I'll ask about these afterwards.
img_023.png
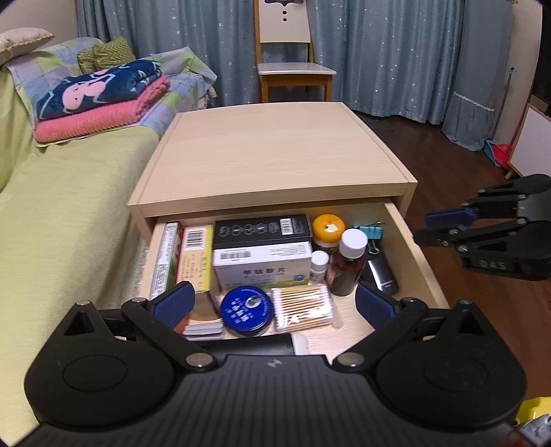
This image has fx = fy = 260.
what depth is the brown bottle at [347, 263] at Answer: Approximately 28.7 centimetres.
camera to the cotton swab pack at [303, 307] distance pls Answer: I'd estimate 30.4 centimetres.
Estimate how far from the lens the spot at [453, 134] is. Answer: I'd estimate 147.3 centimetres.
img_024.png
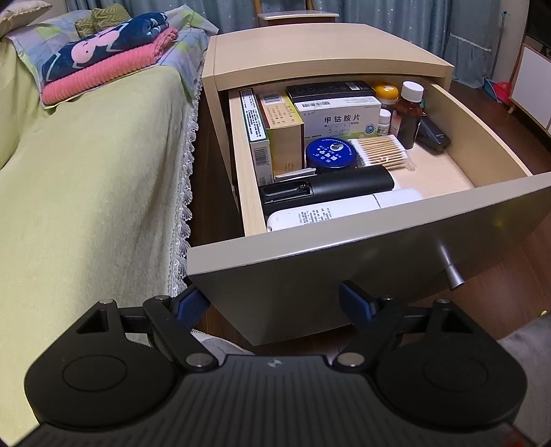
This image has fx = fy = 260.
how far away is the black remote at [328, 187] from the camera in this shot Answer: The black remote at [328, 187] sits about 26.1 centimetres away.
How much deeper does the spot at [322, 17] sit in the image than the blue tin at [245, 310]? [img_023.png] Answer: My estimate is 80.6 centimetres.
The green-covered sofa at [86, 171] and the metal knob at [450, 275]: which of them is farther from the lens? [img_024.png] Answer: The green-covered sofa is farther.
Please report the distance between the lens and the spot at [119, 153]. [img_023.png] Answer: Approximately 55.0 centimetres.
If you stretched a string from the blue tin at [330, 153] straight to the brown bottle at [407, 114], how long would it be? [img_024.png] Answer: Around 12.6 centimetres.
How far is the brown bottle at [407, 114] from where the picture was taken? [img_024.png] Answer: Close to 28.7 centimetres.
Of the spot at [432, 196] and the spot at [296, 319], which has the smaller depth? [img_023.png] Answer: That would be the spot at [296, 319].
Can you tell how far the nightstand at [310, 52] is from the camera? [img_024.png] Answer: About 30.2 centimetres.
